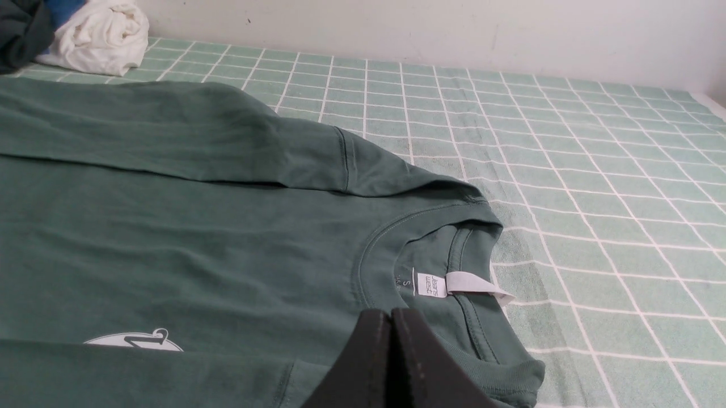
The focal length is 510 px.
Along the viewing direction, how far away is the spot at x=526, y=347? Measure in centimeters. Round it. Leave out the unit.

32

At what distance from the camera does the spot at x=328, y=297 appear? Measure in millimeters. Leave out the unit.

333

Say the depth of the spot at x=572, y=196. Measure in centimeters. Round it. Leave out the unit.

48

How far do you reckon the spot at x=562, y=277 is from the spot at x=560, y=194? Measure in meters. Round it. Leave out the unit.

0.12

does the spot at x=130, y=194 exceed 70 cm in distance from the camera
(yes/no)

no

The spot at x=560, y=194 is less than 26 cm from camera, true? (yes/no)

no

